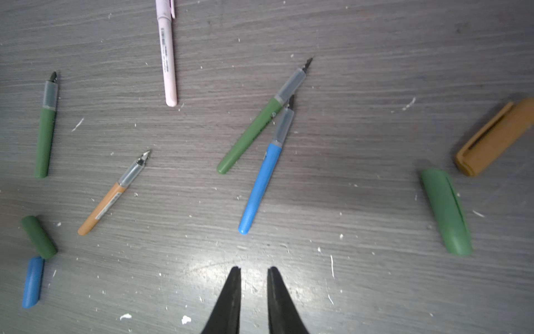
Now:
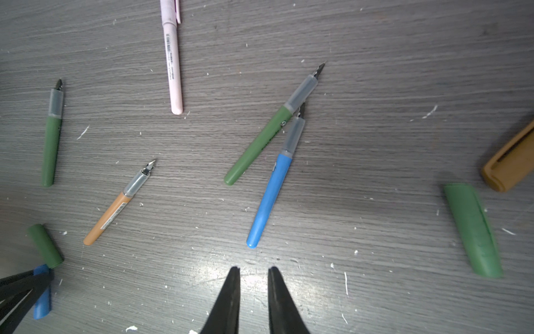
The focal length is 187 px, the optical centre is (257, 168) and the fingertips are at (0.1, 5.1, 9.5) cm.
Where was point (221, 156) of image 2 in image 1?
[214, 147]
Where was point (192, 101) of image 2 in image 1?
[186, 93]
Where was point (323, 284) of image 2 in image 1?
[310, 267]
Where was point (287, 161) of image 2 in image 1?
[276, 151]
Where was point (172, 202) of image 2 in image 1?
[166, 191]
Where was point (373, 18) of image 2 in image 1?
[357, 16]
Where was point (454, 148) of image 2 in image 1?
[431, 138]
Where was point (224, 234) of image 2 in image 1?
[217, 222]
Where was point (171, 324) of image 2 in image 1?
[164, 310]
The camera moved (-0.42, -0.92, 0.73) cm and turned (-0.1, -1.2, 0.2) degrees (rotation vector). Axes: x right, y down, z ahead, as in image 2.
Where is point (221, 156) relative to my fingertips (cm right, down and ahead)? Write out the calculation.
Match in image 1: (214, 147)
Lens distortion: small
With the camera's turn undone = (214, 147) rotated by (0.1, 1.2, -0.2) degrees = (218, 147)
Shift in y = 147 - 156 = -9 px, too small to triangulate
Depth ~ 17.8 cm
Right of the camera = (x - centre x) * depth / focal length = (221 - 257) * 17.8 / 187 = -3.4 cm
Down from the camera = (y - centre y) * depth / focal length = (156 - 168) * 17.8 / 187 = -1.1 cm
Offset = (right, down, depth) - fingertips = (-3.4, -1.1, 17.8) - (0.1, 5.1, 9.5) = (-3.5, -6.2, 8.3) cm
If I closed now, would that point be between the fingertips? no
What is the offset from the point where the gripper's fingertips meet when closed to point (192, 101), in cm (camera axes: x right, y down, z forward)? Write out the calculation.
Match in image 1: (186, 93)
Lens distortion: small
With the camera's turn undone = (186, 93) rotated by (0.1, 1.2, -0.2) degrees = (190, 93)
Shift in y = 93 - 101 = -8 px, too small to triangulate
Depth ~ 18.6 cm
Right of the camera ~ -6.5 cm
Down from the camera ~ -6.3 cm
Offset = (right, down, depth) - fingertips = (-6.5, -6.3, 18.6) - (0.1, 5.1, 9.5) = (-6.6, -11.4, 9.1) cm
If I closed now, would that point be between the fingertips? no
